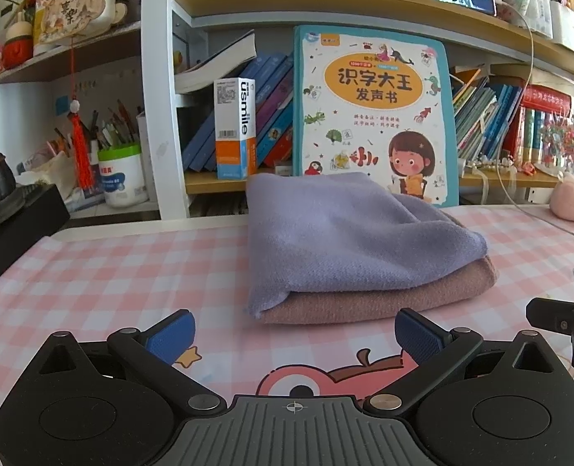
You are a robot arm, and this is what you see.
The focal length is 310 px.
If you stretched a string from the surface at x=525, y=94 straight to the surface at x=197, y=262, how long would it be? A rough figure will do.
About 27 inches.
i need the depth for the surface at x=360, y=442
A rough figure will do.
About 2 inches.
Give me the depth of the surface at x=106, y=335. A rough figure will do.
About 8 inches.
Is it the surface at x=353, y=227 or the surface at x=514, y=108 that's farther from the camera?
The surface at x=514, y=108.
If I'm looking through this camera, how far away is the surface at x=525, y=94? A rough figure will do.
About 18 inches.
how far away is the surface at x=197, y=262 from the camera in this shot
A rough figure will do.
About 12 inches.
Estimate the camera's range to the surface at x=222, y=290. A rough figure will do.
About 10 inches.
